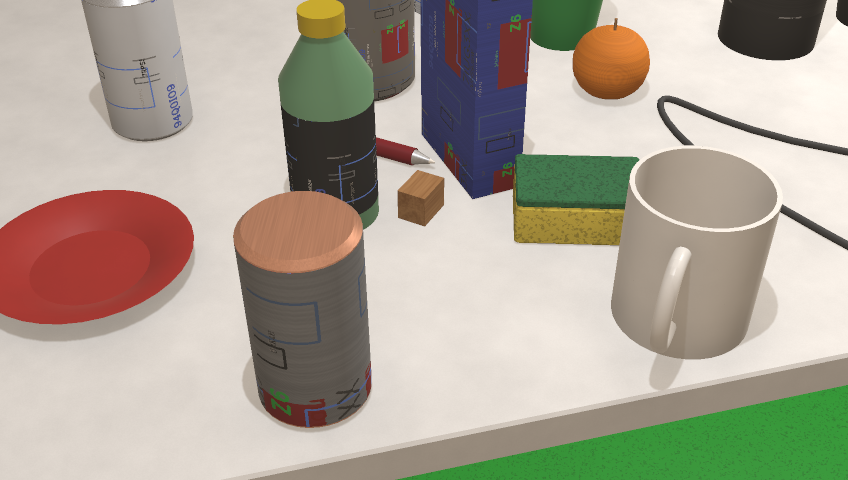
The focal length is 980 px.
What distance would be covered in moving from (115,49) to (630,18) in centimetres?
49.2

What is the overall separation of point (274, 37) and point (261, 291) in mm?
495

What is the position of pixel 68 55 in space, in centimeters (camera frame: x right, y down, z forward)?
(-32.8, -17.0, 90.3)

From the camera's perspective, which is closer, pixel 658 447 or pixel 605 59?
pixel 605 59

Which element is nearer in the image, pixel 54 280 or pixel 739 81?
pixel 54 280

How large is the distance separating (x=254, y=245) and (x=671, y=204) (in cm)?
27.8

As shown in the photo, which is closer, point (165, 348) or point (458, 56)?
point (165, 348)

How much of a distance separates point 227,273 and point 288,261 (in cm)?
19.4

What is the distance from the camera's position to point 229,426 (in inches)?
21.71

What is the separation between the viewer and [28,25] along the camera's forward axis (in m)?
0.952

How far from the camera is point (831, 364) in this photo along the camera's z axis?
593 mm

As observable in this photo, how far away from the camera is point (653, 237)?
55.1 centimetres

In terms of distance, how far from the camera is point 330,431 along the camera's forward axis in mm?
548

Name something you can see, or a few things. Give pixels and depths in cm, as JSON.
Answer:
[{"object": "bottle", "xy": [329, 112], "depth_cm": 62.4}, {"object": "sponge", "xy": [570, 198], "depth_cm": 65.6}]

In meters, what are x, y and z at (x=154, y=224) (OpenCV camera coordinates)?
(-0.188, -0.011, 0.682)

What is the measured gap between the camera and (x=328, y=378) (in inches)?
20.62

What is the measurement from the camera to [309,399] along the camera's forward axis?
1.740ft

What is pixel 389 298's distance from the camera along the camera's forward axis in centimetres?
63.5
